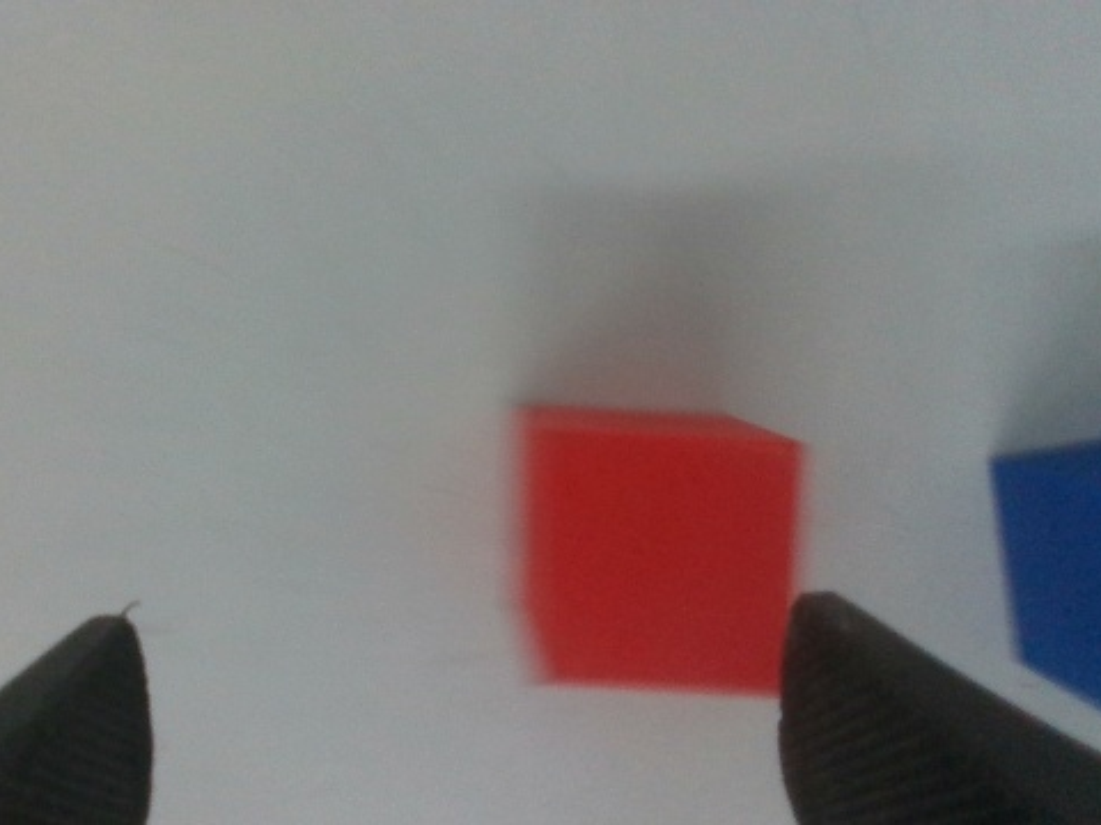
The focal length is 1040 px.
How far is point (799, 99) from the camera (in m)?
0.239
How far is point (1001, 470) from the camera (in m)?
0.245
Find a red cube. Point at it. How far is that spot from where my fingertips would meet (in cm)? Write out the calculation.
Where the fingertips would meet: pixel (479, 667), depth ≈ 11.9 cm
Red cube: pixel (657, 491), depth ≈ 20.2 cm
Forward = object depth − fingertip depth = 20.2 − 11.9 = 8.3 cm
Right of the fingertips ≈ 3.7 cm
Down from the fingertips ≈ -1.4 cm
Distance = √(forward² + right² + down²) = √(8.3² + 3.7² + (-1.4)²) = 9.2 cm
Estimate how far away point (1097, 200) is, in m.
0.240
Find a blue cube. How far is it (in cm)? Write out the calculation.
Location: (1081, 493)
Edge pixels: (1081, 445), (1081, 693)
Size in the image = 693 − 445 = 248 px
Physical size ≈ 5.5 cm
Distance = focal length × physical size / size in the image = 1040 × 5.5 / 248 = 23.1 cm
